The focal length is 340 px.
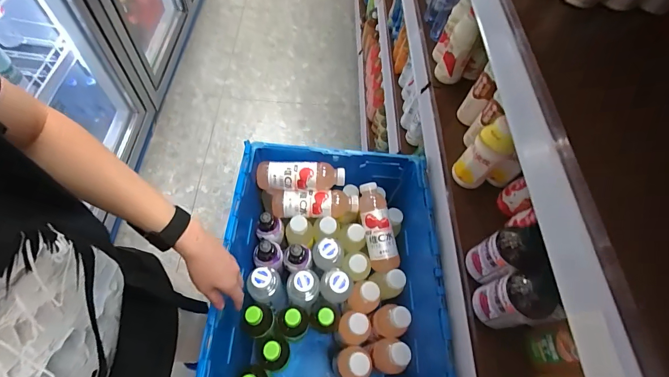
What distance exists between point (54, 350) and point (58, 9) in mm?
1262

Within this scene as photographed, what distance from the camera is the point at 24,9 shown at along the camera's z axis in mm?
1064

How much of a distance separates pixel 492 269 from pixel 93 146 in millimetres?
602

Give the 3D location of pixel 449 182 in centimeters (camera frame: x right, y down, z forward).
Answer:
(25.5, -1.4, 76.5)

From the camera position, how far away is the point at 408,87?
1227 mm

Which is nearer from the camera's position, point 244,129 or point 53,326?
point 53,326

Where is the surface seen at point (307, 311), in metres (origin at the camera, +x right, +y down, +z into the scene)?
(-0.058, 0.261, 0.714)

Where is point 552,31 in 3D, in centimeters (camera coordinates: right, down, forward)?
(41.1, -29.8, 65.1)

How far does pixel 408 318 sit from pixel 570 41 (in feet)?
2.09

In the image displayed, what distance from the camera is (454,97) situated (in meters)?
0.86

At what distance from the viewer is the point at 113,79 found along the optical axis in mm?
1321

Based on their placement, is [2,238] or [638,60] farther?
[638,60]

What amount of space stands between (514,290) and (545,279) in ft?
0.15

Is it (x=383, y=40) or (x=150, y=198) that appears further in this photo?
(x=383, y=40)

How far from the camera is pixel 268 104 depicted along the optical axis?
184.4 cm

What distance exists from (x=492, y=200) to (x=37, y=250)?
0.72 m

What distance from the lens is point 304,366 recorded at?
0.80m

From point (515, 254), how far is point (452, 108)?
17.63 inches

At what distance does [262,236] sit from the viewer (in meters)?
0.77

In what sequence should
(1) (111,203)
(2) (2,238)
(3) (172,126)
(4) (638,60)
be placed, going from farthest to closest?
(3) (172,126), (4) (638,60), (1) (111,203), (2) (2,238)

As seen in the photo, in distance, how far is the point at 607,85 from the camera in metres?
0.80

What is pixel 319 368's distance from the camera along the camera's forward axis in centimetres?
80.1

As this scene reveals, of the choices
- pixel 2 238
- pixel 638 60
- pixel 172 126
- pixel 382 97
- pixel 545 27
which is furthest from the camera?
pixel 172 126
